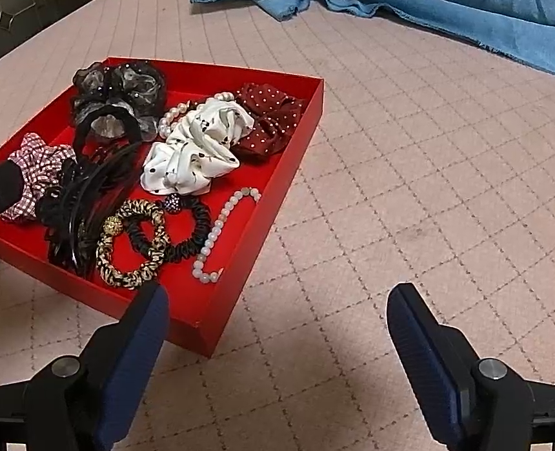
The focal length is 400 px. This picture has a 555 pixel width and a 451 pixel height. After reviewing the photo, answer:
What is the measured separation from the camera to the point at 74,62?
0.463 metres

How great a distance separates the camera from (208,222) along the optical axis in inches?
9.86

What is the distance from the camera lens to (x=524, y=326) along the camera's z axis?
199mm

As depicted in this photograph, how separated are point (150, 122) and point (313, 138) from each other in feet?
0.454

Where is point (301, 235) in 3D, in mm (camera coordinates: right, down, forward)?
(16, 7, 256)

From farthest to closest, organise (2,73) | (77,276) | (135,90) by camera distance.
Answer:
(2,73) → (135,90) → (77,276)

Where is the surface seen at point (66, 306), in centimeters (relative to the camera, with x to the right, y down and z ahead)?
(-13.1, 5.3, 21.9)

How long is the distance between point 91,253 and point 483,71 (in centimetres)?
43.7

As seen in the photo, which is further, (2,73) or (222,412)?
(2,73)

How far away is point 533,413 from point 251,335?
0.541 feet

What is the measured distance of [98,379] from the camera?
73 mm

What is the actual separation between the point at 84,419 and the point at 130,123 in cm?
27.1

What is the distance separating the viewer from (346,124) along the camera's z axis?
333 mm

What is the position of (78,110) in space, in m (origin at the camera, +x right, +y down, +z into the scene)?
(-0.174, -0.096, 0.302)

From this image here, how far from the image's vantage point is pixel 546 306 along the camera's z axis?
0.673 ft

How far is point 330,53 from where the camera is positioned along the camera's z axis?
42.6 cm

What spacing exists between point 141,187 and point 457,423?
0.262m

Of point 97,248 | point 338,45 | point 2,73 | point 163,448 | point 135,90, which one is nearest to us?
point 163,448

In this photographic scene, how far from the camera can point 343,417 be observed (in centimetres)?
17.5

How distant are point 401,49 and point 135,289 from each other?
40.2 centimetres

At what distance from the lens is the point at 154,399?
7.28 inches

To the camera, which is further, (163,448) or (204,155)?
(204,155)

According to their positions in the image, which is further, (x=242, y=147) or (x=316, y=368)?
(x=242, y=147)
